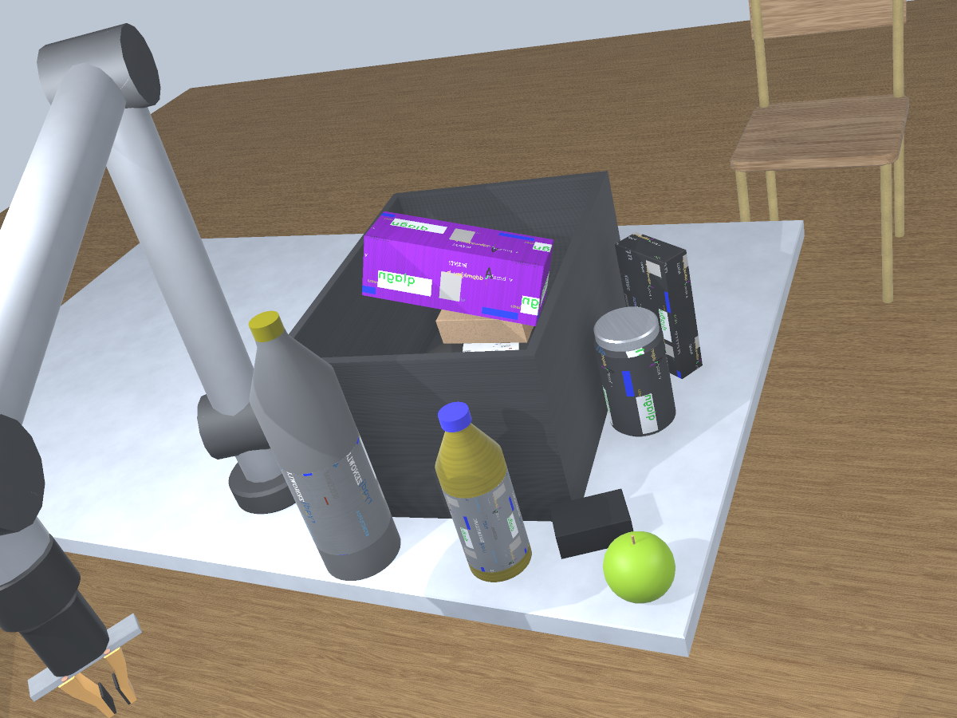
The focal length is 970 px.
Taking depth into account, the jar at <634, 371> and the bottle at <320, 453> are 0.36 m apart.
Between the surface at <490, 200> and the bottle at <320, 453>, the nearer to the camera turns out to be the bottle at <320, 453>.
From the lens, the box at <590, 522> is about 0.99 m away.
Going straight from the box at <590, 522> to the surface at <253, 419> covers 0.41 m.
